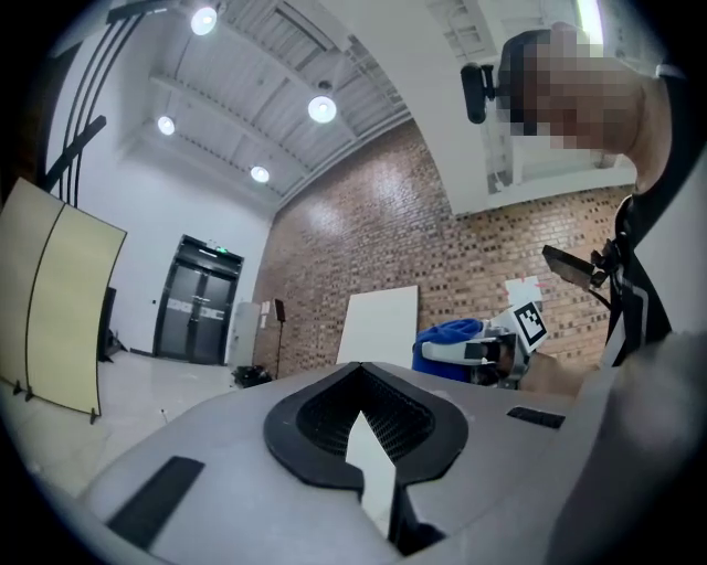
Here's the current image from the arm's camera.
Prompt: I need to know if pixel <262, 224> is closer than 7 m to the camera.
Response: yes

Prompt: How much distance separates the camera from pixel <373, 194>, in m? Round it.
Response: Roughly 2.62 m.

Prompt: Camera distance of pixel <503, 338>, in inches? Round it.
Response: I'd estimate 7 in.

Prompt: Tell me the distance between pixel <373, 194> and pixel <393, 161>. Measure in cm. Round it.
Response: Roughly 80 cm.

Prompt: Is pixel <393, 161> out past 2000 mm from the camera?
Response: yes

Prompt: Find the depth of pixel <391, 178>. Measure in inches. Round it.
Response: 98 in from the camera.

